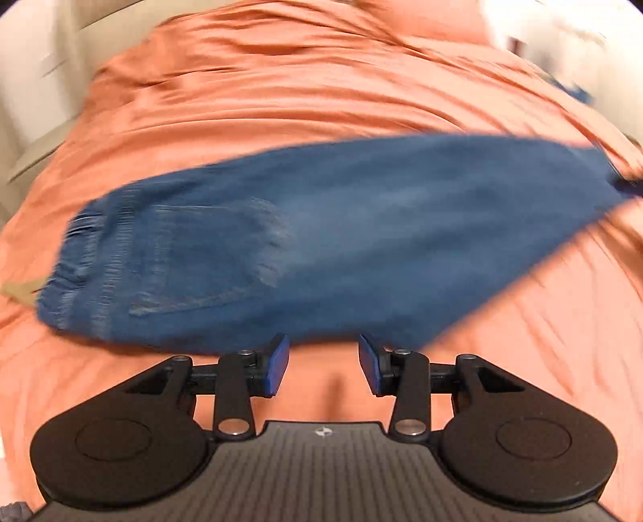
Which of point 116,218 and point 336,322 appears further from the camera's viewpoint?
point 116,218

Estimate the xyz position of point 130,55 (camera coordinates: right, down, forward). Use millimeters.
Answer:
(-675, -736, 668)

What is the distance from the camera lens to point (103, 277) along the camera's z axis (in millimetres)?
238

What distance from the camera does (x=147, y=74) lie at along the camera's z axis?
64.5 cm

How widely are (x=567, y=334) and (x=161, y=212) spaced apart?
1.407 feet

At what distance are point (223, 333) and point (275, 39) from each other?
2.862 feet

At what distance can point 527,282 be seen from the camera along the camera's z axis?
0.790 ft

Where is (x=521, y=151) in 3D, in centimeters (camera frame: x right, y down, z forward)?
(32.0, -18.8, 38.4)

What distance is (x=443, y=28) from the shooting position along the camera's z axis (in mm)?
851

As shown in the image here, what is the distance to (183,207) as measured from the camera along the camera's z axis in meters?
0.28

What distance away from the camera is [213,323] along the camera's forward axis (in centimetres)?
21.0

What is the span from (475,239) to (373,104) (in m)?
0.34

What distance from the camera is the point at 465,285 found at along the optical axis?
0.762 ft

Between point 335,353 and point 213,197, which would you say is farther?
point 213,197

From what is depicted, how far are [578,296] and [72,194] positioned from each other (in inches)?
27.55

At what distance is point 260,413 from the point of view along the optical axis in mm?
191

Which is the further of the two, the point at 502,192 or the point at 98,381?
the point at 502,192
